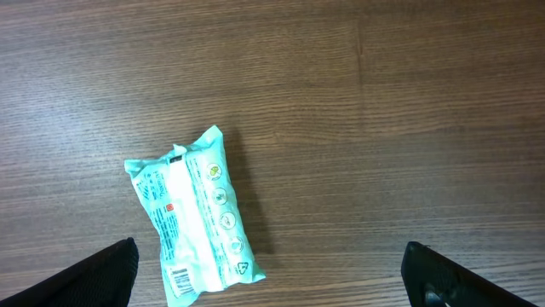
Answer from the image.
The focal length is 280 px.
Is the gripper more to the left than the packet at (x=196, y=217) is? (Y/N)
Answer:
N.
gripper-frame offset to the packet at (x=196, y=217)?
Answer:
Left by 5.5 cm, down by 5.8 cm, forward by 9.5 cm.
